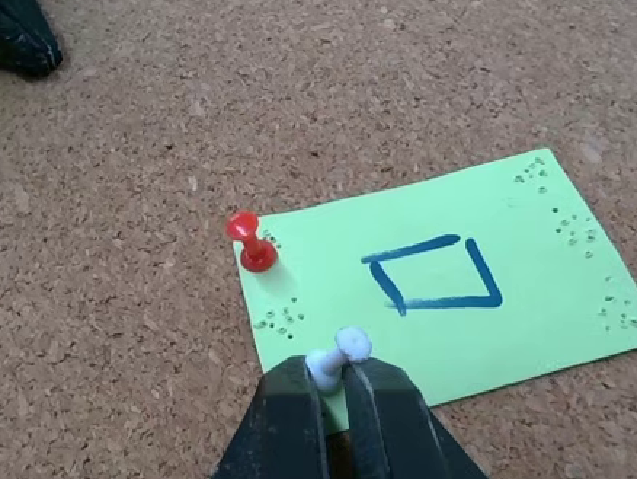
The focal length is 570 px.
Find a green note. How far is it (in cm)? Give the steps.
Position in the image: (485, 280)
Endpoints: (253, 334), (612, 247)
Span in pixels = √((612 - 253)² + (334 - 247)²) = 369 px
Real span ≈ 7.9 cm
Distance from the camera = focal length × real span / span in pixels = 570 × 7.9 / 369 = 12.2 cm
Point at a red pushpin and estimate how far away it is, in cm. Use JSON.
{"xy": [258, 255], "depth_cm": 12.0}
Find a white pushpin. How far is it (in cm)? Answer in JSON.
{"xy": [355, 348], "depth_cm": 10.0}
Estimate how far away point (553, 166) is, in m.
0.133
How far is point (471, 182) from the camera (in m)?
0.131
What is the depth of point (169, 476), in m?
0.102
